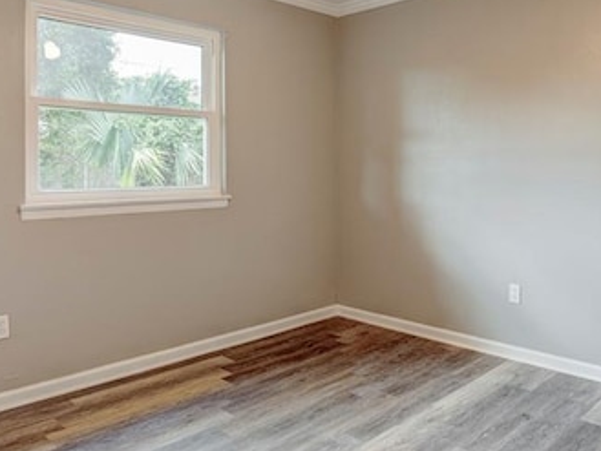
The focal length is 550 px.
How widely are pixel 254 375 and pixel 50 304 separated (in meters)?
1.20

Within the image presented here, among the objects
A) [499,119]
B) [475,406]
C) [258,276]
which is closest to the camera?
[475,406]

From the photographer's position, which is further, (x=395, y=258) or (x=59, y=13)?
(x=395, y=258)

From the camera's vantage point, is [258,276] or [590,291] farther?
[258,276]

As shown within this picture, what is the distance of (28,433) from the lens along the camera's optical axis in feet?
9.19

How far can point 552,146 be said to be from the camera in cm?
321

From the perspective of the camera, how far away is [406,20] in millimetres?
3922

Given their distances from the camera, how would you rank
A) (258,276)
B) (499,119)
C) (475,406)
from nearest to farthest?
(475,406) → (499,119) → (258,276)

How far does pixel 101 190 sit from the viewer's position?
331 cm

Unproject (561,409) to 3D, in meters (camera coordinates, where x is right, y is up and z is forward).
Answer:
(1.35, -0.94, 2.80)

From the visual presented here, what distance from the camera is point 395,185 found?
13.5 feet

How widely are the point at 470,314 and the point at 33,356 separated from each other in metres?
2.64

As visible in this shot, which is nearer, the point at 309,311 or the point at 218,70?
the point at 218,70

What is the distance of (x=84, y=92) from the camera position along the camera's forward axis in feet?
10.5

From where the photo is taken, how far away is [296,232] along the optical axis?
4331 millimetres

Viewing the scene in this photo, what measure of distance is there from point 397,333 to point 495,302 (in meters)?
0.85

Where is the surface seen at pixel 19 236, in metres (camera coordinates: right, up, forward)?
(-1.45, -0.04, 3.04)

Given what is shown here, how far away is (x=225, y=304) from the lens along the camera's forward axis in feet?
12.9

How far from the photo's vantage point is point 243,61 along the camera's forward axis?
3.87 m

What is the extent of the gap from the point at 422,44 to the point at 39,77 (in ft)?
8.15

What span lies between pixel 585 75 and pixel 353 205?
2034mm

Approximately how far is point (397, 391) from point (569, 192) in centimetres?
155

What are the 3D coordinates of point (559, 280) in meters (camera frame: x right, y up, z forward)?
(1.59, -0.33, 3.25)
